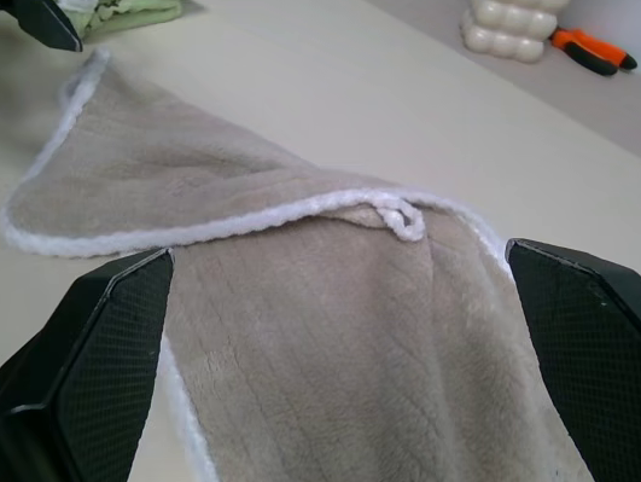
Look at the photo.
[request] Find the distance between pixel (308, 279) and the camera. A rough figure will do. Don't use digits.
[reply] twenty-four centimetres
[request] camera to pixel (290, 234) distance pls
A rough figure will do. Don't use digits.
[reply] twenty-six centimetres
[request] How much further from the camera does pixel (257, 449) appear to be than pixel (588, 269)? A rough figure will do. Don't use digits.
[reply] ten centimetres
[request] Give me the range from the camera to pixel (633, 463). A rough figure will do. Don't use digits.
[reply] seven centimetres
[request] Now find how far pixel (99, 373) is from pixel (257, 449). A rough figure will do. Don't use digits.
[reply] thirteen centimetres
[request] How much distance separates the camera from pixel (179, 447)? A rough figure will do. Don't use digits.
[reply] eighteen centimetres
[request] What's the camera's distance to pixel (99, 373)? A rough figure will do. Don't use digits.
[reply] six centimetres
